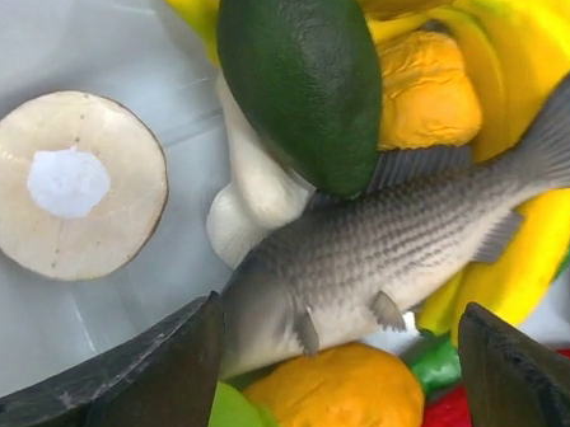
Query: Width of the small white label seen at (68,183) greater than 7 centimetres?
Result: No
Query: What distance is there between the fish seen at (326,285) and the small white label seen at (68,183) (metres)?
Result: 0.115 metres
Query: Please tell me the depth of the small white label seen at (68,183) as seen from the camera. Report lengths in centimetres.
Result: 22.6 centimetres
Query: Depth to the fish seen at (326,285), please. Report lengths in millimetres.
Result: 232 millimetres
